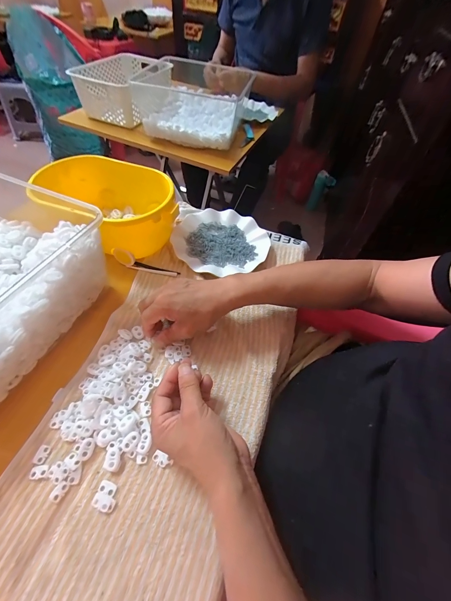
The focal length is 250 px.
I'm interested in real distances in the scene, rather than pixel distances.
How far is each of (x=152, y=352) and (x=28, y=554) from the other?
8.88 inches

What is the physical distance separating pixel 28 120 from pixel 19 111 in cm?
6.0

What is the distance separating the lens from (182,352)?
1.209 ft

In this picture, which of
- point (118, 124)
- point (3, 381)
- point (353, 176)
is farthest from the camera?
point (353, 176)

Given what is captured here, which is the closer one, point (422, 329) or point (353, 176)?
point (422, 329)

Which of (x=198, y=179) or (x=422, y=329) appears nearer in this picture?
(x=422, y=329)

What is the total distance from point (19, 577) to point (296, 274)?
44.0 centimetres

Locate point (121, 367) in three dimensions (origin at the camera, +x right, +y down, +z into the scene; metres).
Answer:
(-0.141, 0.091, 0.344)

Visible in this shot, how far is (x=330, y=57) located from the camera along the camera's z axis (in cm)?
149.2

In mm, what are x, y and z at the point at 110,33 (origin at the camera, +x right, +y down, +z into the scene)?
(-740, -1726, 1634)

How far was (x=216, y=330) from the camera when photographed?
39.0 centimetres

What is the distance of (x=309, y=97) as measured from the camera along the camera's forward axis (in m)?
1.102

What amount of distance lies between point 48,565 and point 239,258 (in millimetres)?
452

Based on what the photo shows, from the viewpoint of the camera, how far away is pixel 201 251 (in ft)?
1.585

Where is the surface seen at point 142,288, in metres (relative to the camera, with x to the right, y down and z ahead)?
(-0.142, -0.020, 0.432)

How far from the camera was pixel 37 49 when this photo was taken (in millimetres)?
1059

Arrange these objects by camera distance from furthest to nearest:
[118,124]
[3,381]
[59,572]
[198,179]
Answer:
[198,179], [118,124], [3,381], [59,572]

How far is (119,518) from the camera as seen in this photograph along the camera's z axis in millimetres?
263

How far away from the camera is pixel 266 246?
1.626 feet

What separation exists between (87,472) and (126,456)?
4.2cm

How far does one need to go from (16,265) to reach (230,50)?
1.375m

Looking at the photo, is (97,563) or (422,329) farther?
(422,329)

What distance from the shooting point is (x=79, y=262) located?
0.327 m
